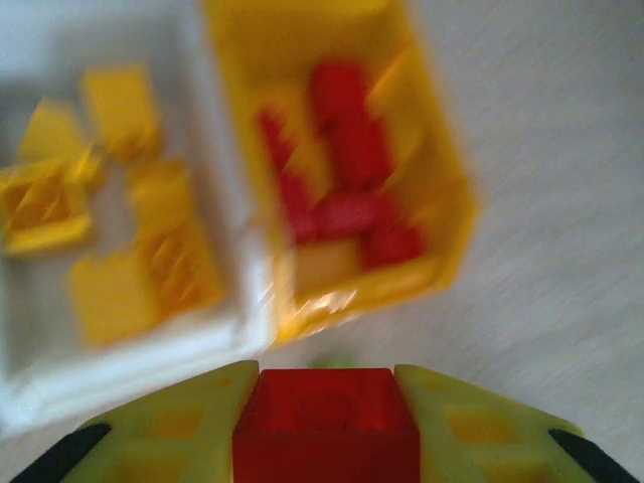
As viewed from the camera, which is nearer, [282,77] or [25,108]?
[25,108]

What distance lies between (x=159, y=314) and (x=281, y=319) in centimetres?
6.0

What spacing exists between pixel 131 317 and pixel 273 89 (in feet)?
0.574

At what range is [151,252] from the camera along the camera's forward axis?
19.8cm

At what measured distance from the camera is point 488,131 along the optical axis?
32.8 centimetres

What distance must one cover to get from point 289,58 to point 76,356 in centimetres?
20.2

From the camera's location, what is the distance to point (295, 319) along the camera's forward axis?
200 mm

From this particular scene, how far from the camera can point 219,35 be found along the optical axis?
18.4 cm

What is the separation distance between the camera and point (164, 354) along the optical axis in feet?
0.595

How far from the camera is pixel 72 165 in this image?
19.4 cm

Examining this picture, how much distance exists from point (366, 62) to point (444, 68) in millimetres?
106

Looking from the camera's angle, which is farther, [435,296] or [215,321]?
[435,296]

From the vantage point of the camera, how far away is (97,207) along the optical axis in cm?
22.0

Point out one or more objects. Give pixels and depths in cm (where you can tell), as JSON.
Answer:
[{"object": "yellow-orange bin", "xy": [443, 141], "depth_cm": 21.4}, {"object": "white bin", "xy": [216, 181], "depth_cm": 17.6}, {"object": "red lego", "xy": [327, 428]}]

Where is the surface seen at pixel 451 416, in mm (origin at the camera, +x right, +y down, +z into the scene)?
(22, 30, 67)

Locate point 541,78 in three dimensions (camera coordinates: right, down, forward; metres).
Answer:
(0.206, -0.151, 0.362)

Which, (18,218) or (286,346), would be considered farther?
(286,346)

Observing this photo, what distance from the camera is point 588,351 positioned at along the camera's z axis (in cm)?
30.7
